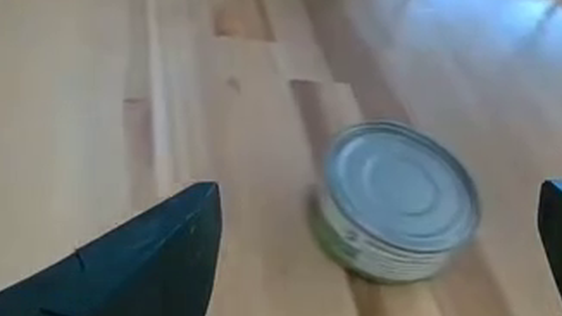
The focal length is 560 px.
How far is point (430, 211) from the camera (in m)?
0.278
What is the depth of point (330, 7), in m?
0.463
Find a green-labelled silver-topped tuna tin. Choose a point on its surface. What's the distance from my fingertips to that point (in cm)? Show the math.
Where the fingertips would meet: at (390, 202), depth ~ 10.9 cm
Green-labelled silver-topped tuna tin: at (395, 213), depth ~ 27.1 cm
Ahead = object depth - fingertip depth = 27.1 - 10.9 = 16.2 cm
Right of the fingertips ~ 1.8 cm
Down from the fingertips ~ 3.3 cm
Straight-line distance = sqrt(ahead**2 + right**2 + down**2) = sqrt(16.2**2 + 1.8**2 + 3.3**2) = 16.6 cm
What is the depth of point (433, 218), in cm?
27.6
